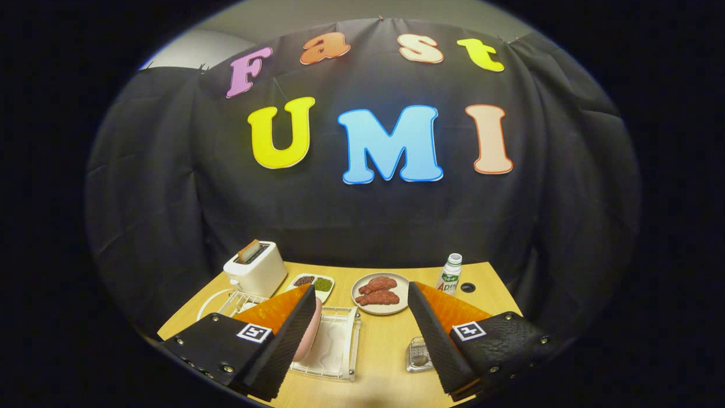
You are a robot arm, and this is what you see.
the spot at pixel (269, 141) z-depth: 27.0 inches
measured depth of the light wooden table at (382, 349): 13.0 inches
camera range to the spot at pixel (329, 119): 25.1 inches
